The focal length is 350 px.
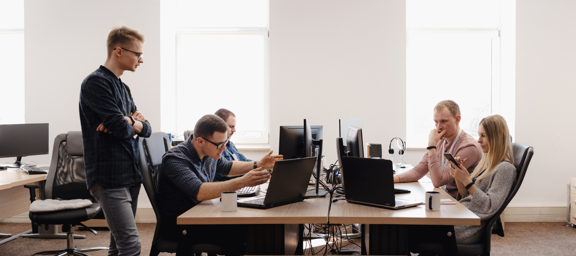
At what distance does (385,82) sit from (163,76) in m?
2.53

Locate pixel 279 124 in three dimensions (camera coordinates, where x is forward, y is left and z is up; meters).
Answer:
(4.02, 0.10, 0.05)

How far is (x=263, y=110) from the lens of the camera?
4.36 meters

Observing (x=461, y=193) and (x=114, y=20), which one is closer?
(x=461, y=193)

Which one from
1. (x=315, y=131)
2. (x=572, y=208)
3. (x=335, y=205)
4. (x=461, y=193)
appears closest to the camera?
(x=335, y=205)

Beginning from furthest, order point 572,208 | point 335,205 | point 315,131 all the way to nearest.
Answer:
point 572,208 → point 315,131 → point 335,205

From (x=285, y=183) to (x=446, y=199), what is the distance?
0.84 meters

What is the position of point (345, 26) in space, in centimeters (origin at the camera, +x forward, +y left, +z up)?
(398, -65, 115)

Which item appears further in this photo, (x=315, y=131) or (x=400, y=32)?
(x=400, y=32)

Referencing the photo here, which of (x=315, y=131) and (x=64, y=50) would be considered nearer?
(x=315, y=131)

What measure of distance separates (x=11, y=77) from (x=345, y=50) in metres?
4.05

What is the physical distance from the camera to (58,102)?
3982mm

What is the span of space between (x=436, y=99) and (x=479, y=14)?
116 centimetres

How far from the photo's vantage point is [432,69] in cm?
431

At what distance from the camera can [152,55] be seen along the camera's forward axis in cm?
394

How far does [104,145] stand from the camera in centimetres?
169

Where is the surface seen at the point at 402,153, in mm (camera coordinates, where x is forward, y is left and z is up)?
(3527, -1143, -258)

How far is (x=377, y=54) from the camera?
3973 millimetres

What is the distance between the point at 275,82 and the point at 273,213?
261 centimetres

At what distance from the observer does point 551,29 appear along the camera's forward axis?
12.6 feet

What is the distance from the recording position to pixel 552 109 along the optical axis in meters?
3.85

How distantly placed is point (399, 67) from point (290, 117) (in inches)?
53.2

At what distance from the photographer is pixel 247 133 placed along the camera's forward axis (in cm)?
439
